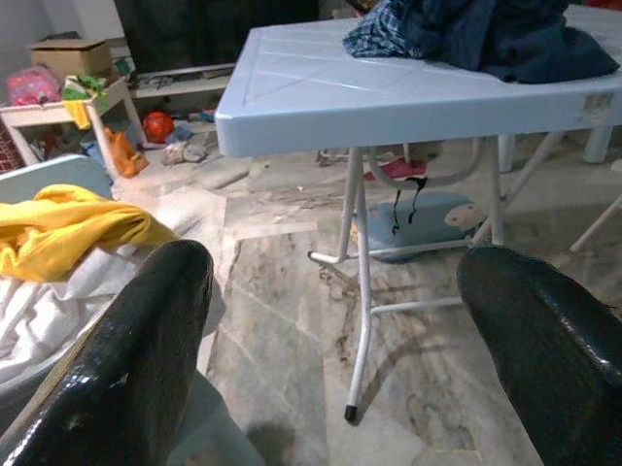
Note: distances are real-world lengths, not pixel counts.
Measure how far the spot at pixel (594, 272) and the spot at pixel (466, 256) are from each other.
Approximately 135.5 centimeters.
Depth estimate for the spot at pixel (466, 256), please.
Approximately 10.2 centimeters.
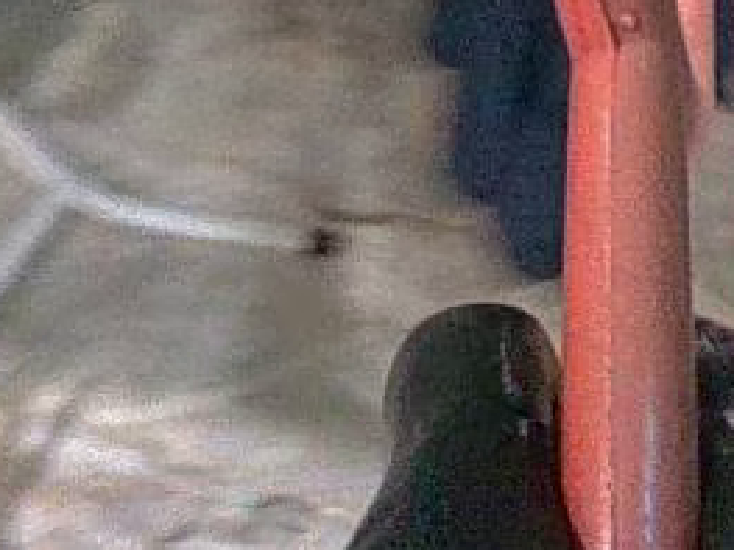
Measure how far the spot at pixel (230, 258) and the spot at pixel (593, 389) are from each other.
Approximately 101.7 centimeters.
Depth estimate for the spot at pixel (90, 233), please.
Approximately 112.5 centimeters.
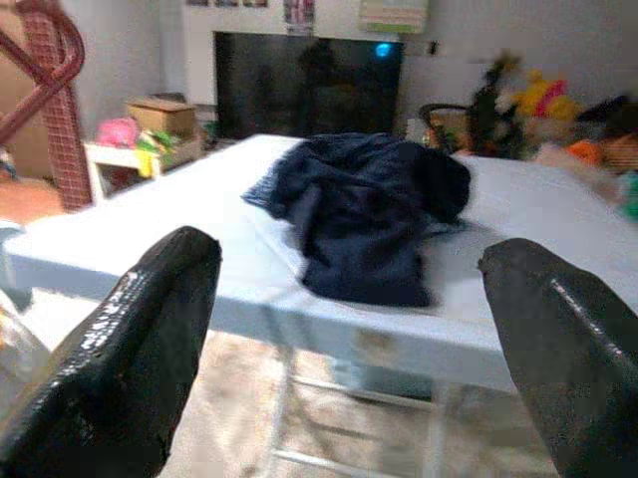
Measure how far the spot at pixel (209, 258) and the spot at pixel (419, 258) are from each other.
Approximately 30.2 centimeters.
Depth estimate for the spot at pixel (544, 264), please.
Approximately 8.0 centimeters.
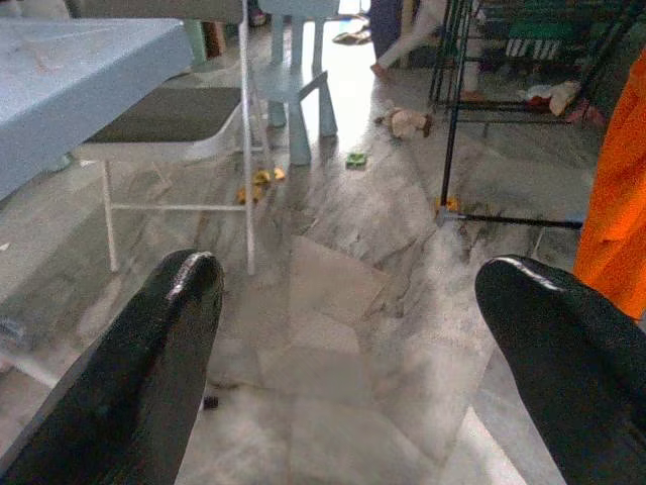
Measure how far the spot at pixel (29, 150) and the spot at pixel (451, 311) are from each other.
Approximately 92.9 centimeters.
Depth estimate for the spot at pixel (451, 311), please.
Approximately 102.3 centimeters.
